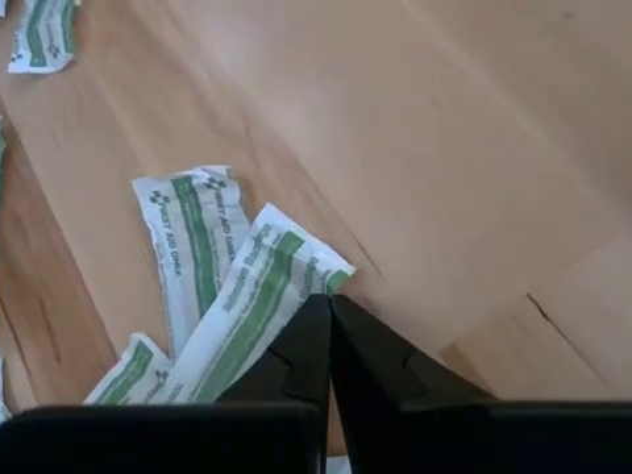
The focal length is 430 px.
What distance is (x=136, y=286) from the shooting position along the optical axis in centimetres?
13.1

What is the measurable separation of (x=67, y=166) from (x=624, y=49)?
0.162m

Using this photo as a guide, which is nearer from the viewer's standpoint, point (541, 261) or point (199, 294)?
point (541, 261)

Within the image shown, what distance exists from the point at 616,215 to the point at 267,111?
0.084 metres

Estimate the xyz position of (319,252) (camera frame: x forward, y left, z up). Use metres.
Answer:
(0.106, -0.001, -0.004)

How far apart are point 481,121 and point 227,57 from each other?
7.4 cm

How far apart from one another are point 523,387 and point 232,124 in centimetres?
9.7

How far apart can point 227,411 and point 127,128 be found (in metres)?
0.127

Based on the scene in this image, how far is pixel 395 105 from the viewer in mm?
104

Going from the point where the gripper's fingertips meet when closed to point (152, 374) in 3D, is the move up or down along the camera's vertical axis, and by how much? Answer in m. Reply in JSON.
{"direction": "down", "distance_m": 0.022}

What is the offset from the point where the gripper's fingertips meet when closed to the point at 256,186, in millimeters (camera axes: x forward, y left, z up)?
(7, 21, 33)

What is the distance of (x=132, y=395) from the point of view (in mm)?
126

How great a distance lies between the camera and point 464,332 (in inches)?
3.71

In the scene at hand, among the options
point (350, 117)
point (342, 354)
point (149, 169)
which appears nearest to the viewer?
point (342, 354)

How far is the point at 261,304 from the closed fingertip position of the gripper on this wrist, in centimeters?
1.9

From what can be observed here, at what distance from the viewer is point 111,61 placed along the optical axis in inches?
5.63

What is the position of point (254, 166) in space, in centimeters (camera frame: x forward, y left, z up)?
(11.7, 1.7, 1.9)

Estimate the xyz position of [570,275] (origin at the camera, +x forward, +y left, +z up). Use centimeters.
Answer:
(8.8, -5.1, -0.8)

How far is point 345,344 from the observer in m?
0.083

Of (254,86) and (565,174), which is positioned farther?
(254,86)

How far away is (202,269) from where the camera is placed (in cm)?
12.0

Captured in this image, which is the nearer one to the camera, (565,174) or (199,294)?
(565,174)

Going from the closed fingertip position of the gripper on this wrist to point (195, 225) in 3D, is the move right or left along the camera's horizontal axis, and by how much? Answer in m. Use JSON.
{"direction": "left", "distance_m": 0.039}

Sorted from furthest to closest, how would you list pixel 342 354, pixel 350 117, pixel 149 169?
pixel 149 169
pixel 350 117
pixel 342 354

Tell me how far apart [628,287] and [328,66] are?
0.083 m

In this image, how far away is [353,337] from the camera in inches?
3.16

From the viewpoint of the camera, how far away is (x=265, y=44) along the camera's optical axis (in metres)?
0.120
